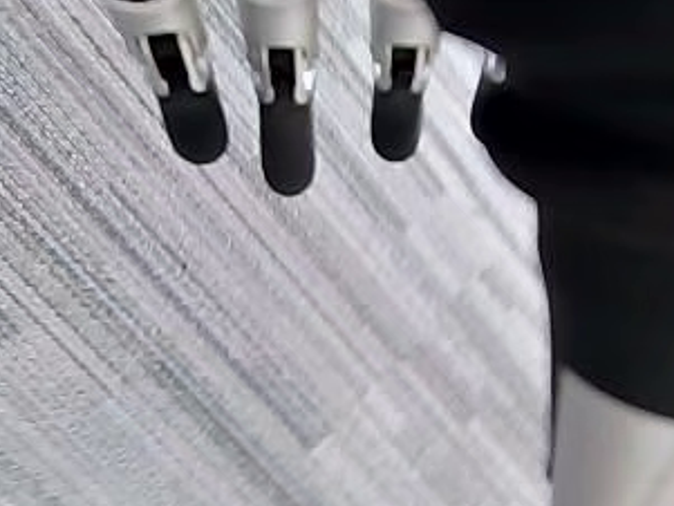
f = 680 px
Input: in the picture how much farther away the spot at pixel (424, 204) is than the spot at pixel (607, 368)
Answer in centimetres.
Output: 66.5 centimetres.
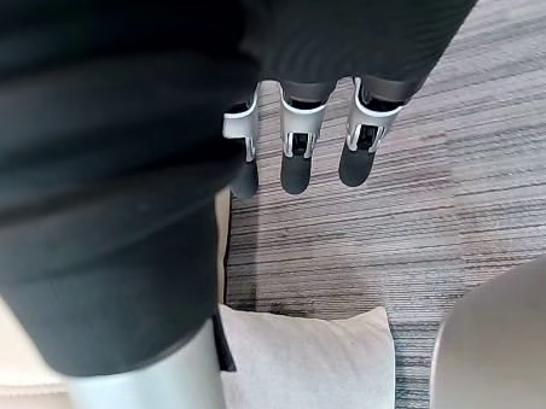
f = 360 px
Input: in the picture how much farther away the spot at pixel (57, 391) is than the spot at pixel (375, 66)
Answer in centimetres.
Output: 25.0 centimetres.
